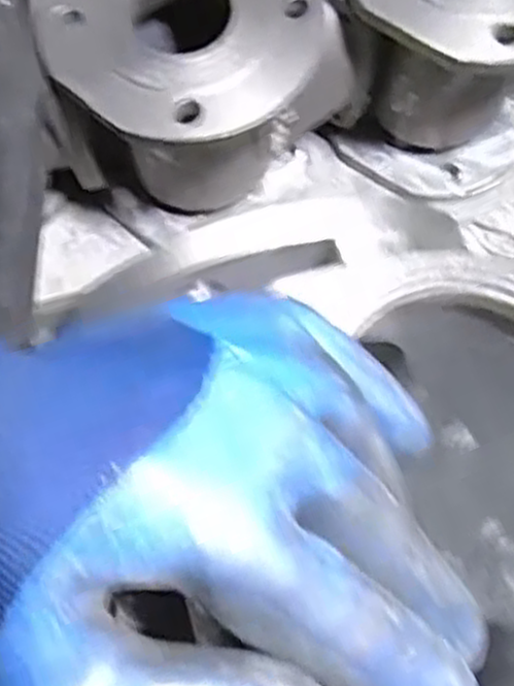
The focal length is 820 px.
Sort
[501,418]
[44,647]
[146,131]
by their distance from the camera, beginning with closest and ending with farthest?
[44,647] < [501,418] < [146,131]

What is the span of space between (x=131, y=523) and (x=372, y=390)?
0.085 meters

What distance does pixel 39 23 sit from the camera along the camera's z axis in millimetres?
525

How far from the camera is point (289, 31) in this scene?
1.679ft

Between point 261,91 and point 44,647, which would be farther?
point 261,91

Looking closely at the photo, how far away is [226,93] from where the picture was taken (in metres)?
0.497

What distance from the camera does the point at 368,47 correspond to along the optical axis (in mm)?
568

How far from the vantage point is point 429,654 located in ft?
0.607

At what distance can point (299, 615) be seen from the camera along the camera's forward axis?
0.168 m

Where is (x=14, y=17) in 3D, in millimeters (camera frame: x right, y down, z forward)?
(-83, -112, 282)

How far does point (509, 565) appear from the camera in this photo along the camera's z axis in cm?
32.8

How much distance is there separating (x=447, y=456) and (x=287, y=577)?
0.197 metres

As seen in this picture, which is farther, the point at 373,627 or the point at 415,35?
the point at 415,35

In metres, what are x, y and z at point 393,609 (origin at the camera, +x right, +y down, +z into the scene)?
(0.030, 0.059, 0.182)

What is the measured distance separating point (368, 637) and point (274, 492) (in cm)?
3.8

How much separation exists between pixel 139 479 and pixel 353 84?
0.505 meters

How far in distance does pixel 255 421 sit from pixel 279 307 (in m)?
0.046

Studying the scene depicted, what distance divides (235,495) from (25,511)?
41mm

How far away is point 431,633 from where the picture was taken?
0.625ft

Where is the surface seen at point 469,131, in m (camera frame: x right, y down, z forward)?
(0.176, -0.175, 0.672)

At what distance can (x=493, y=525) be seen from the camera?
336 millimetres

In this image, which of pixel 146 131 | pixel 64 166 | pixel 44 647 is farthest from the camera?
pixel 64 166

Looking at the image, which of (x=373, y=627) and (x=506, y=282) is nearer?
(x=373, y=627)
